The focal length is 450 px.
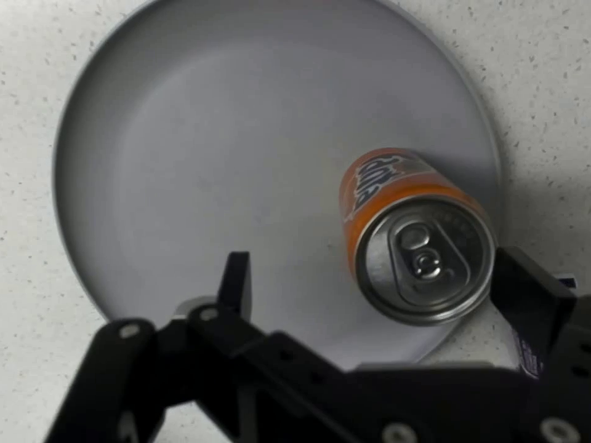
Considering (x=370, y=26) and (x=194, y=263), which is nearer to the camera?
(x=370, y=26)

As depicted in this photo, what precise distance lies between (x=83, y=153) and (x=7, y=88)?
63mm

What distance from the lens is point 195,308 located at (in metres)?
0.116

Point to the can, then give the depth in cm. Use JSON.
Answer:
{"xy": [375, 184], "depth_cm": 19.3}

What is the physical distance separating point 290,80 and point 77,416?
21.1cm

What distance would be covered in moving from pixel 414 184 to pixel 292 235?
0.121 meters

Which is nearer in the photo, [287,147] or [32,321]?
[287,147]

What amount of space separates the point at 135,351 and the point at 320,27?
0.660ft

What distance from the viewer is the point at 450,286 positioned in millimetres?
173

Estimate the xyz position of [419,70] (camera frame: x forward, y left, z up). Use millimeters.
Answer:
(243, -67, 82)

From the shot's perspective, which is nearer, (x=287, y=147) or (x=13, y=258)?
(x=287, y=147)

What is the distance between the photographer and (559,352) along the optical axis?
0.292ft

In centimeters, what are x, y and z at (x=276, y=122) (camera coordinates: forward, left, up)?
(26.1, 1.1, 5.8)

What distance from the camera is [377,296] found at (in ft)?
0.578

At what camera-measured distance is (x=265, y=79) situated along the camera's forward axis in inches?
9.99

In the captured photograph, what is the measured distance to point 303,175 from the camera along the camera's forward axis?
26.9 centimetres

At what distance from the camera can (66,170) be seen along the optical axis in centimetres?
27.1

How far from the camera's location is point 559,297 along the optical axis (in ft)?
0.398
